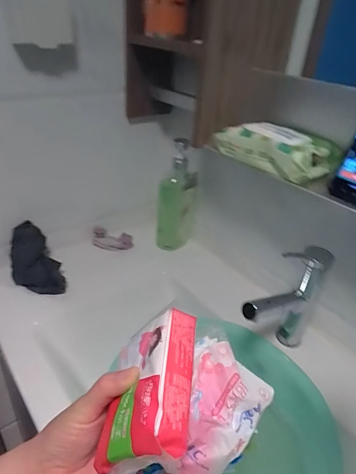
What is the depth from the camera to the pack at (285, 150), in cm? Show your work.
Edge pixels: (216, 133), (333, 171)
True span across the view ≈ 20.2 cm
Apparent span = sqrt((333 - 216)^2 + (171 - 133)^2) = 123 px
Focal length ≈ 350 px
Distance = focal length * true span / apparent span = 350 * 20.2 / 123 = 57.5 cm
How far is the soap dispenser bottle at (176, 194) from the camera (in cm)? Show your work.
Edge pixels: (183, 138), (170, 250)
True span across the view ≈ 27.6 cm
Apparent span = sqrt((183 - 170)^2 + (250 - 138)^2) = 113 px
Distance = focal length * true span / apparent span = 350 * 27.6 / 113 = 85.5 cm
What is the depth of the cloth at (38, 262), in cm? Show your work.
Edge pixels: (25, 220), (46, 294)
True span across the view ≈ 16.7 cm
Apparent span = sqrt((46 - 25)^2 + (294 - 220)^2) = 77 px
Distance = focal length * true span / apparent span = 350 * 16.7 / 77 = 75.9 cm
